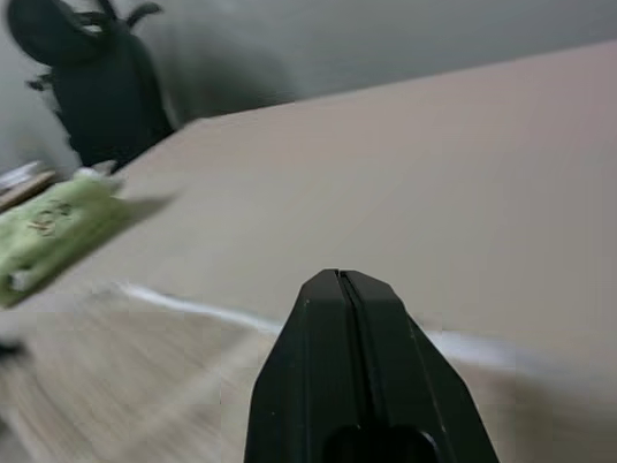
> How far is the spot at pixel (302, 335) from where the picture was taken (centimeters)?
Estimated at 7 centimeters.
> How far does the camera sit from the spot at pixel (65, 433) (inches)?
The depth is 8 inches.
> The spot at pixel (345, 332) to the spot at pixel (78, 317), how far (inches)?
Straight line: 12 inches.
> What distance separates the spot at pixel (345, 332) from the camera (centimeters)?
Somewhere near 7 centimeters.
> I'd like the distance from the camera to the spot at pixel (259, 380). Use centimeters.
Approximately 7 centimeters.
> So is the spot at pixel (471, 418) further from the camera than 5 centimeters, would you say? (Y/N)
Y
